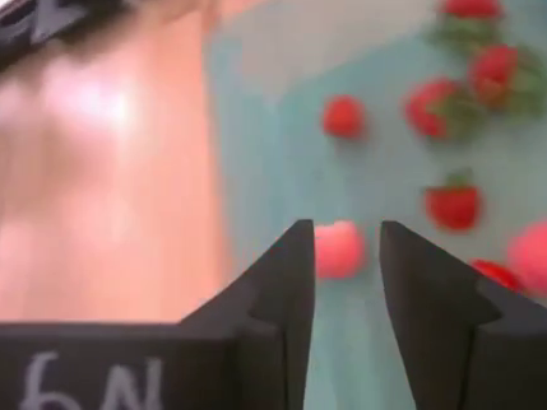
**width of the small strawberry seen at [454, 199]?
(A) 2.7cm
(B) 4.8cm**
(A) 2.7cm

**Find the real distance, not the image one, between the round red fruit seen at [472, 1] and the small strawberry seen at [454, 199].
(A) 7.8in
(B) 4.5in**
(B) 4.5in

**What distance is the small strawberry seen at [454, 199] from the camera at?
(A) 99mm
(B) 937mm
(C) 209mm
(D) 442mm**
(C) 209mm

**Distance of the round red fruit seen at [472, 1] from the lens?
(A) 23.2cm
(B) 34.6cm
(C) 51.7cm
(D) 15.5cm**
(A) 23.2cm

